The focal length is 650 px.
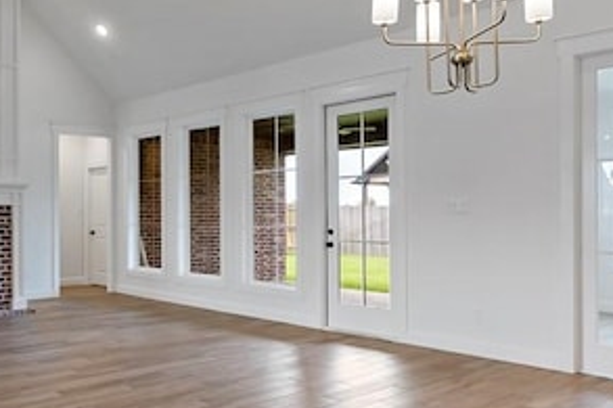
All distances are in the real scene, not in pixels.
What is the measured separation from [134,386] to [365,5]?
3.83 meters

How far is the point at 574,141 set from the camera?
5.30 m

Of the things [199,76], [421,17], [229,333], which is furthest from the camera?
[199,76]

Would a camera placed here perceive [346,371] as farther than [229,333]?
No

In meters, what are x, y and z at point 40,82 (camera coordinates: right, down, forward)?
(-3.63, -1.67, 8.39)

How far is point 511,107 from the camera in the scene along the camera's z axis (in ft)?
18.3

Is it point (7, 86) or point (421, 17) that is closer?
point (421, 17)

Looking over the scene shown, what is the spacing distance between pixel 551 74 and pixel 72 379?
4212 mm

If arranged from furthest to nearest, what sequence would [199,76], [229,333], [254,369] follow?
[199,76]
[229,333]
[254,369]

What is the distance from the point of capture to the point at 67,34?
832 centimetres

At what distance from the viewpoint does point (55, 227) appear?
28.0 ft

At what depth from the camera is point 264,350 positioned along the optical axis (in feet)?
18.5

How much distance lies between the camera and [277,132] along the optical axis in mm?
7437

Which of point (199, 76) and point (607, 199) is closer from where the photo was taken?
point (607, 199)

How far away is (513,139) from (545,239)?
2.68 ft

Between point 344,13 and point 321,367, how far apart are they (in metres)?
3.18

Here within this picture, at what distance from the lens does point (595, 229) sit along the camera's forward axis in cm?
530

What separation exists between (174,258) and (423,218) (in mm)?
3645

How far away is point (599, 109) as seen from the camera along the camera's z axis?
5.30 metres

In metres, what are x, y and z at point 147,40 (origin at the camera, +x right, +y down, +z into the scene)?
(-1.94, -1.98, 7.68)

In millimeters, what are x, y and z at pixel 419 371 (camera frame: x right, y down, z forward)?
(791, 1245, 5131)

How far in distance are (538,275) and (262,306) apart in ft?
9.80

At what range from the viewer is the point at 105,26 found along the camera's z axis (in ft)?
25.4
